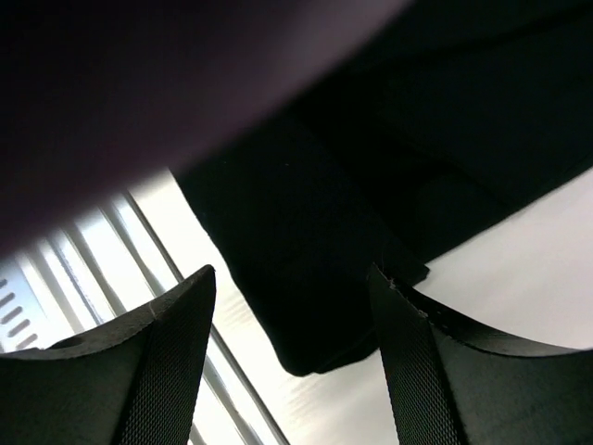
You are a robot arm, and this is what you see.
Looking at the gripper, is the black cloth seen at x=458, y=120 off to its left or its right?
right

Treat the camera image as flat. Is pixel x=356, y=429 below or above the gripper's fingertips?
below

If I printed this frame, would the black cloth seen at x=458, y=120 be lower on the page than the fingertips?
no

